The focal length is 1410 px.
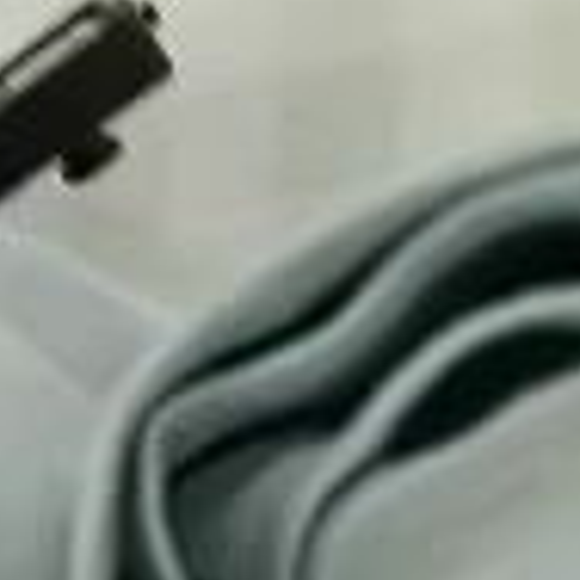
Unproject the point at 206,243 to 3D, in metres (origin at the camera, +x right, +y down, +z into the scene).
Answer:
(-0.027, -0.015, 0.472)

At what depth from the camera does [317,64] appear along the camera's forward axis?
0.468 metres

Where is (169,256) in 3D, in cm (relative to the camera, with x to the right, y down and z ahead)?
(-4.0, -1.2, 47.6)

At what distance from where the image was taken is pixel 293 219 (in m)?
0.462

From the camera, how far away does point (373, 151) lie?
1.492 feet

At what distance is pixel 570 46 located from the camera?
43.9 centimetres

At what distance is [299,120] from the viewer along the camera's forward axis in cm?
46.6

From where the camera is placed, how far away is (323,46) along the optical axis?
0.469m

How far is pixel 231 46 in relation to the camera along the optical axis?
0.482 meters

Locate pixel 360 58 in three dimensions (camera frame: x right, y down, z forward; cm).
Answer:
(2.1, -7.1, 46.3)

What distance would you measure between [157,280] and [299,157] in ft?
0.201

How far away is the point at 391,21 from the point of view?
46.2 cm

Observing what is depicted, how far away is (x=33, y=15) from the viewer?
515 mm
